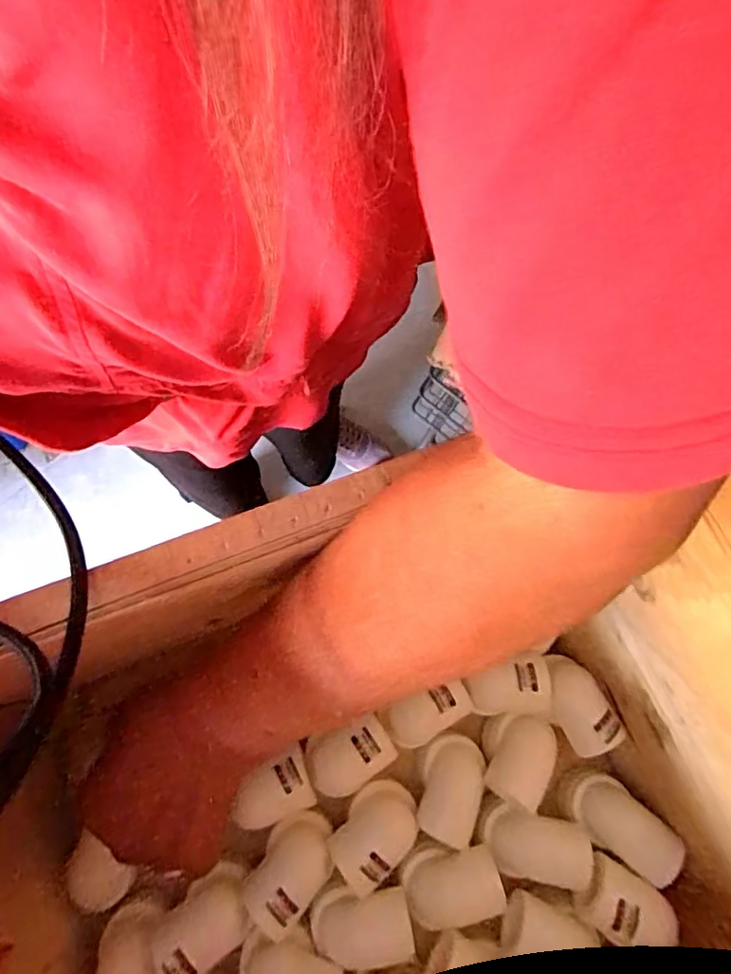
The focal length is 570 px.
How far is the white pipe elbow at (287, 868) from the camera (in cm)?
33.5
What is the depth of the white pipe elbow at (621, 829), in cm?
34.3
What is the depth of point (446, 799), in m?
0.34
